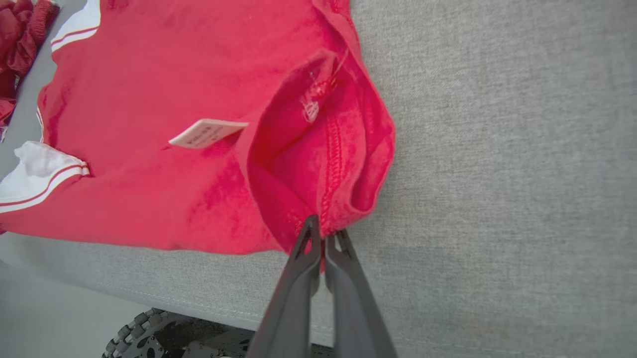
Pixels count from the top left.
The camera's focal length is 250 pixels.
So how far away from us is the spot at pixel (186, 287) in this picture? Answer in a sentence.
That's 179mm.
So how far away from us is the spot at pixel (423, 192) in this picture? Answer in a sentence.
That's 114mm.
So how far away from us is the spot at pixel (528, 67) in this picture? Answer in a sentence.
That's 101mm.
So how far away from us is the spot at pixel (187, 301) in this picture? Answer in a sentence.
That's 177mm.
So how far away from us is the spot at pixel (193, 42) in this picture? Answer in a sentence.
That's 179mm.
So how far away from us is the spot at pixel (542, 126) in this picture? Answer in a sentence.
That's 97mm.
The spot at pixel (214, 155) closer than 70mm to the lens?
No.
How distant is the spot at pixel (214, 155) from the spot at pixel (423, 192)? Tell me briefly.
Close to 128mm.
